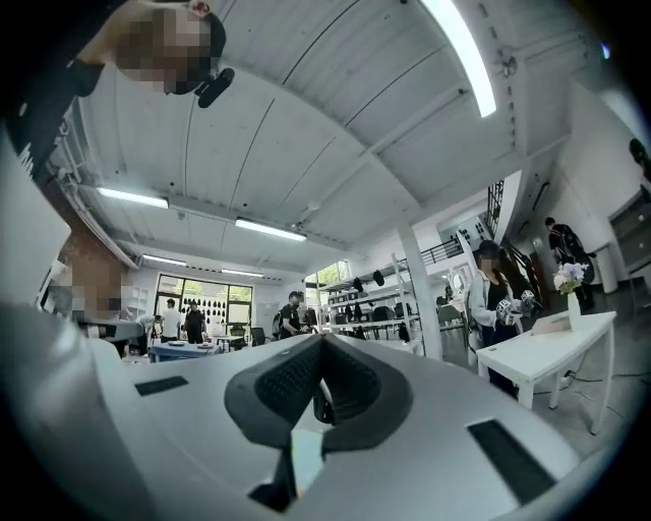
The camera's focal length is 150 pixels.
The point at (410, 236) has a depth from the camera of 101 in.
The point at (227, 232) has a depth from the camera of 113 in.
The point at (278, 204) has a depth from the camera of 91 in.
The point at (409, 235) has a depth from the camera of 101 in.
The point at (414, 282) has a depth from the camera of 94 in.
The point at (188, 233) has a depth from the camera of 104 in.
